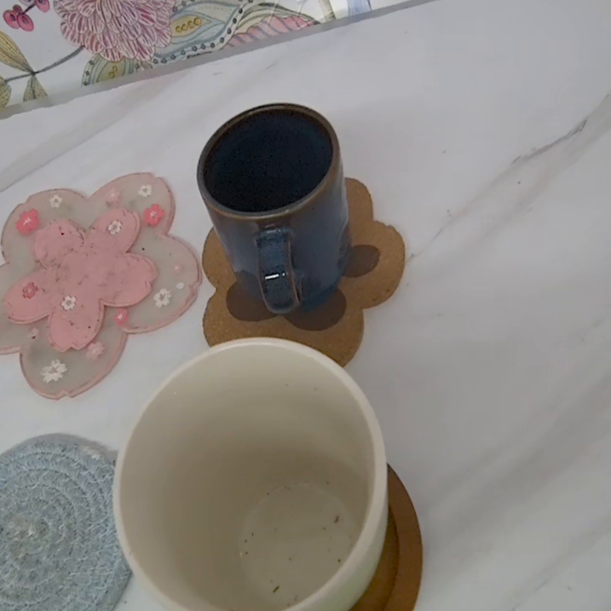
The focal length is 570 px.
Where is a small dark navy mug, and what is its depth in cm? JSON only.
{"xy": [271, 161], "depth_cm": 27.8}
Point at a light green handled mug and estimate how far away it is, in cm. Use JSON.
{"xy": [254, 459], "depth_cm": 23.6}
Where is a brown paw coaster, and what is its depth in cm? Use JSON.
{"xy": [328, 327], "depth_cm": 30.4}
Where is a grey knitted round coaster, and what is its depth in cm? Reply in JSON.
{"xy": [32, 573], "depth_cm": 28.1}
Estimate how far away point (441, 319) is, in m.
0.299
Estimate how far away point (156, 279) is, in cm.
34.6
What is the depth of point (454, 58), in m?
0.376
